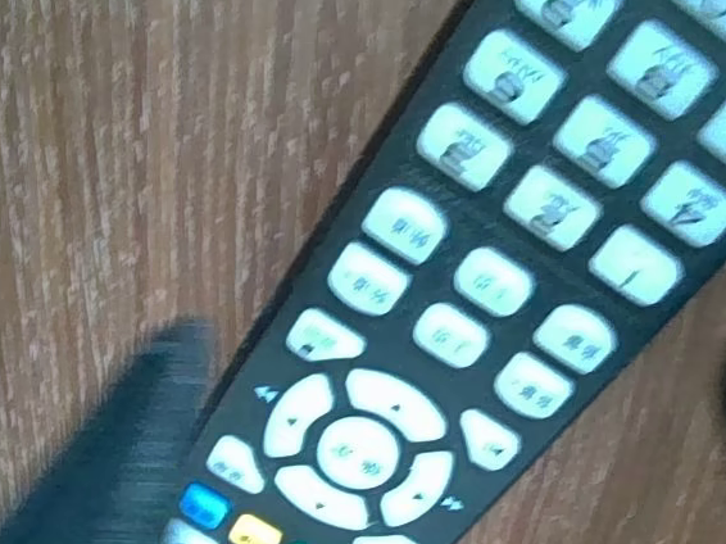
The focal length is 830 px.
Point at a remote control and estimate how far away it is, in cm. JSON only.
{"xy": [675, 45], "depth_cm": 9.5}
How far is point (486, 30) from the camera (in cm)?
9.8
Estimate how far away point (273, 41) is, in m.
0.125
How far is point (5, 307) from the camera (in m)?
0.151
